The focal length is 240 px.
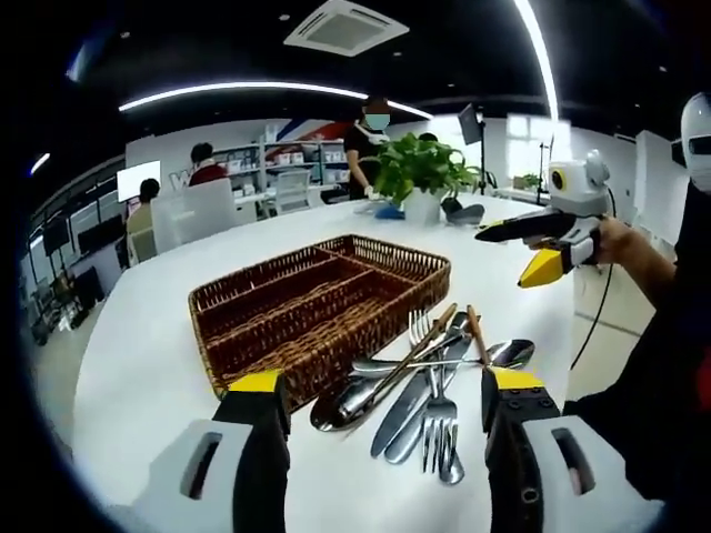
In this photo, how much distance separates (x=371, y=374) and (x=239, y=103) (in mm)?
5285

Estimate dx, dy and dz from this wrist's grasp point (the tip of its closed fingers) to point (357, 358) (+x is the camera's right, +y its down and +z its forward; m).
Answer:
(-0.018, 0.035, 0.102)

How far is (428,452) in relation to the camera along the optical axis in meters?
0.140

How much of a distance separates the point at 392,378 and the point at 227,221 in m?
1.116

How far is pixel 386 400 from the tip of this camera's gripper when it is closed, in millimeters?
97

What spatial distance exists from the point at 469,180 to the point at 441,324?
0.645 meters

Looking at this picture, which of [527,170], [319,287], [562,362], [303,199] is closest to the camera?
[562,362]

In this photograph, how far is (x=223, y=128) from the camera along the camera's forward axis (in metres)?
3.328

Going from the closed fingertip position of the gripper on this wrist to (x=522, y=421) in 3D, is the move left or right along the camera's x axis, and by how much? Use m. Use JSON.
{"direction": "right", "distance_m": 0.053}

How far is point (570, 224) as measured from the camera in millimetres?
186

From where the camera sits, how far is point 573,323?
259mm

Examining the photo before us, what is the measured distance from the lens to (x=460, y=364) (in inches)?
9.01

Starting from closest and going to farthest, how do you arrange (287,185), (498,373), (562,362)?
(498,373), (562,362), (287,185)

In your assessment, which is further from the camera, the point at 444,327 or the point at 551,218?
the point at 444,327

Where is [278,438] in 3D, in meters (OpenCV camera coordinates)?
(-0.038, 0.063, 0.067)

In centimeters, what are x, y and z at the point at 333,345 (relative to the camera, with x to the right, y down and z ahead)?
(-3.9, 6.5, 20.1)

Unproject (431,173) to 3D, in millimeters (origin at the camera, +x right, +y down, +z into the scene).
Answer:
(166, -307, 664)

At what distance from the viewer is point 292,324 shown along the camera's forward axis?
0.857ft

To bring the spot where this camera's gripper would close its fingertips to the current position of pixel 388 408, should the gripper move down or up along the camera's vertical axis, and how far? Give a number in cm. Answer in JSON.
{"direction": "down", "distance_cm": 7.0}

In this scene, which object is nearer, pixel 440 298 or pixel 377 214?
pixel 440 298

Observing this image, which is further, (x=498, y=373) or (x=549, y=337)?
(x=549, y=337)

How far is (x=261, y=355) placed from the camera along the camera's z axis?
0.767 ft

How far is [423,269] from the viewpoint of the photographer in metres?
0.398

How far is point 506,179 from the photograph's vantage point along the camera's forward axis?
4.075 m

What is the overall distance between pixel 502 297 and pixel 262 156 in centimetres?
508.2

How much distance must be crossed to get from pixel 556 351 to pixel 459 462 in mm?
191

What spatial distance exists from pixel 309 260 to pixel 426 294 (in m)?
0.246
